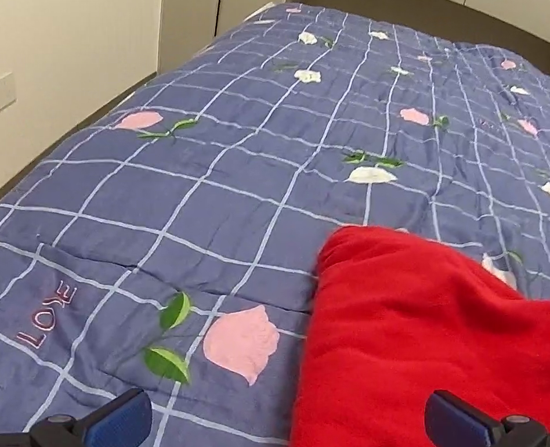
### The small red garment at <430, 340> and the blue checked quilt at <168, 211>: which of them is farther from the lens?
the blue checked quilt

### The surface at <267, 263> and the surface at <401, 32>: which of them is farther from the lens?
the surface at <401, 32>

### The surface at <112, 72> and the surface at <11, 284>: which of them is farther from the lens?
the surface at <112, 72>

### The surface at <539, 115> and the surface at <513, 75>: which of them is farther from the lens?
the surface at <513, 75>

### What distance is the surface at <306, 273> from the camera at? Answer in centimeters.
roughly 27.8 centimetres

### How far from the blue checked quilt at <168, 211> is the small red garment at <430, 340>? Answer in centimeters.
roughly 19.5 centimetres

